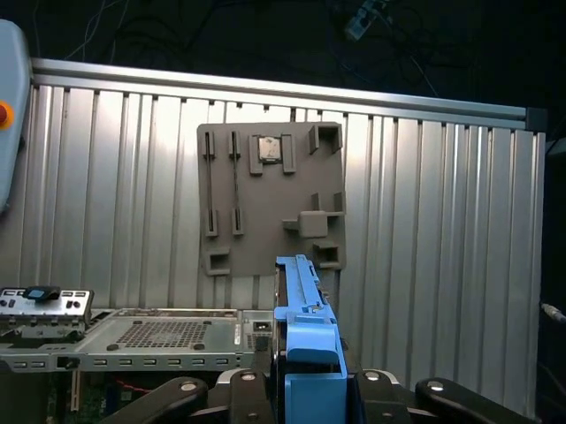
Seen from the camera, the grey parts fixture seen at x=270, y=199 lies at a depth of 0.50 metres.
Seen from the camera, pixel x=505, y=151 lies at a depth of 0.55 metres.
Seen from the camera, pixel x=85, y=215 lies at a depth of 0.48 metres.
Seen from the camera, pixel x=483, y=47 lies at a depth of 1.43 metres.
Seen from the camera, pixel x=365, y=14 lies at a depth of 1.36 metres.
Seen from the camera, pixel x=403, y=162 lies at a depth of 0.53 metres.
